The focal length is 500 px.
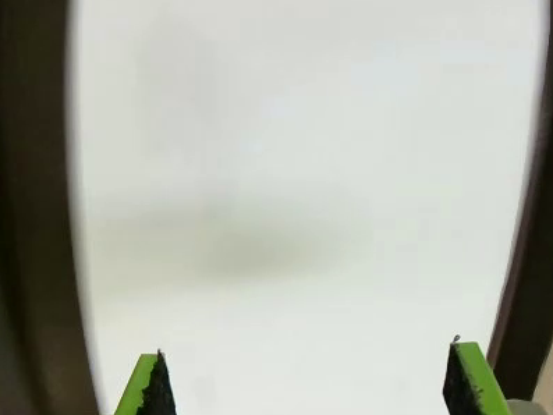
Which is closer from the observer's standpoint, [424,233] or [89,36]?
[89,36]

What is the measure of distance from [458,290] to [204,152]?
157mm

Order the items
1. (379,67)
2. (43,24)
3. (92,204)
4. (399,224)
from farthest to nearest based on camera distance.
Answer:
1. (399,224)
2. (379,67)
3. (92,204)
4. (43,24)

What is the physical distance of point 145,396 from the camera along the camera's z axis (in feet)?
0.38

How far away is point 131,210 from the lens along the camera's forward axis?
0.592ft

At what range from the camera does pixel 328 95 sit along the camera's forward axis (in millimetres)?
193

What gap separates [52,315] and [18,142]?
0.227 feet

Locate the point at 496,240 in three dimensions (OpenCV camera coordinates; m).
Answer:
(0.119, 0.017, 0.253)

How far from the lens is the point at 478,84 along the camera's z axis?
21.6 cm

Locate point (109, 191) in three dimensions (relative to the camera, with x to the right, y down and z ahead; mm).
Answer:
(-61, -6, 175)

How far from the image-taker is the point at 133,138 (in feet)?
0.56

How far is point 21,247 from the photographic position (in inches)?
6.66

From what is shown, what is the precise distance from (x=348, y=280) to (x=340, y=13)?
11.7 centimetres

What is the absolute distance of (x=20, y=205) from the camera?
0.540 ft

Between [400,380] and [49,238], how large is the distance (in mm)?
196

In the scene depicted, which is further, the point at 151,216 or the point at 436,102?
the point at 436,102

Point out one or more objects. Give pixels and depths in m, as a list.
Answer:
- sheet (298, 198): 0.203 m

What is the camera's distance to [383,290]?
23.5cm
